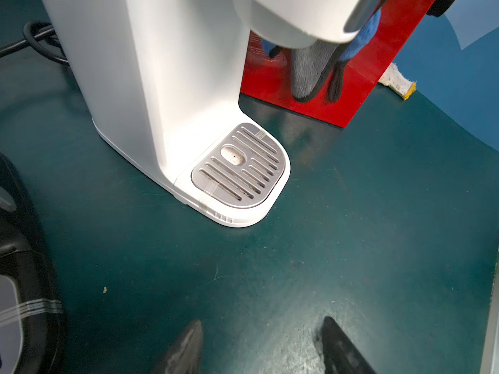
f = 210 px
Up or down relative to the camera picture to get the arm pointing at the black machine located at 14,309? It's down.
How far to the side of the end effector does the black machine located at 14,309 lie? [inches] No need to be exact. Should be 6 inches left.
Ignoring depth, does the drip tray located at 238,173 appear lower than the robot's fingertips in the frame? No.
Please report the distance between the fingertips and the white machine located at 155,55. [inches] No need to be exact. That's about 5 inches.
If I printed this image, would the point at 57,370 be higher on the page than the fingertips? No.
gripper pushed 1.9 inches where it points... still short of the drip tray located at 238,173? yes
